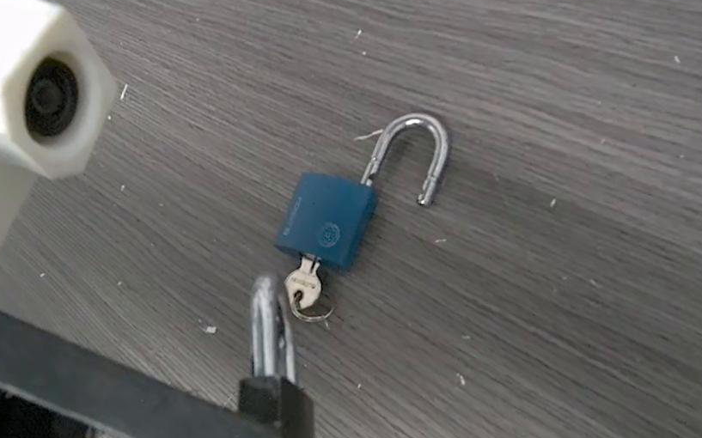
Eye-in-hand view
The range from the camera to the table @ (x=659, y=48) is 0.24m.
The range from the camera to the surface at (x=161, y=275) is 0.30m.
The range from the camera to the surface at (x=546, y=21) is 0.26m.
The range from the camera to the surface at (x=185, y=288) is 0.28m.
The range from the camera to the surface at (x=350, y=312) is 0.24m.
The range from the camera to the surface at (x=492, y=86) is 0.26m.
